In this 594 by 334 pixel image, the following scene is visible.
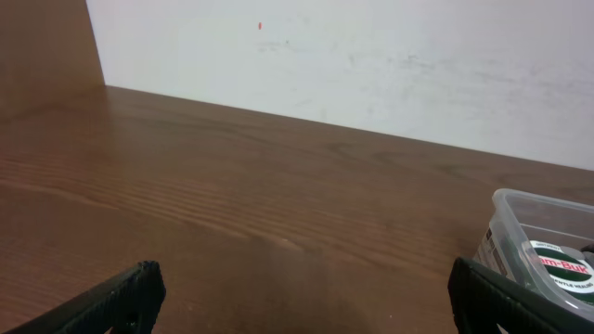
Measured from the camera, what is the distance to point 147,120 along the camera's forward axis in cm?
55.6

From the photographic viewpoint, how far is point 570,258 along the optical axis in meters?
0.260

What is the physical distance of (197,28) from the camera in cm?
57.8

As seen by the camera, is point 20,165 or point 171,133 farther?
point 171,133

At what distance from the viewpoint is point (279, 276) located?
0.971 feet

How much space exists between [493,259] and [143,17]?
2.272ft

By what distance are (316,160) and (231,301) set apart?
274 millimetres

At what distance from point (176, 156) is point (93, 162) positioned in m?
0.112

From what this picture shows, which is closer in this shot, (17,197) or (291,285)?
(291,285)

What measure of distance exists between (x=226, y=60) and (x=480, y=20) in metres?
0.452

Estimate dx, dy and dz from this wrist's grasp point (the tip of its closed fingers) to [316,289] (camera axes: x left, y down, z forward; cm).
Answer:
(-1.7, 8.2, 19.3)

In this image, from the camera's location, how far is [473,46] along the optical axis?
50.1cm

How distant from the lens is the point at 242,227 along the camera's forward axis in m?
0.347

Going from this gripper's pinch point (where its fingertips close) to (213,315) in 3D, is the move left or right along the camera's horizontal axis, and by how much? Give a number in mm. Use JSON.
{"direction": "left", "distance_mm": 72}

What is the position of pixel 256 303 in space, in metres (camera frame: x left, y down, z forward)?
(0.039, 0.121, 0.268)

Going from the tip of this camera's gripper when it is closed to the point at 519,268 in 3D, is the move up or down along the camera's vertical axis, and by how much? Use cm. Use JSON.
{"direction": "down", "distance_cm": 4.3}

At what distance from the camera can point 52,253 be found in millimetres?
290

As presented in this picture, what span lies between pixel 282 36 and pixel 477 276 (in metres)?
0.556

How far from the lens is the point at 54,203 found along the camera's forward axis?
34.8 cm

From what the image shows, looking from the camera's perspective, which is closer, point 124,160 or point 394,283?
point 394,283

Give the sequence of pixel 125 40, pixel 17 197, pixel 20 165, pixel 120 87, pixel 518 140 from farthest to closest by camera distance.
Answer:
pixel 120 87 → pixel 125 40 → pixel 518 140 → pixel 20 165 → pixel 17 197

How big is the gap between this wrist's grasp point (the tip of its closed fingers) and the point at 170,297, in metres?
0.219

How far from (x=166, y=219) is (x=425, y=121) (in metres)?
0.485

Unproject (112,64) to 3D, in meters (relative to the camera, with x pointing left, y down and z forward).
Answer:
(0.409, -0.227, 0.652)

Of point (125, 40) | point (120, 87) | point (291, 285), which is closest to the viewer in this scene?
point (291, 285)

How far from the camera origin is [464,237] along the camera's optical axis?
1.215 feet

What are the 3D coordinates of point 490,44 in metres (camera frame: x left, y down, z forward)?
(-0.316, -0.205, 0.495)
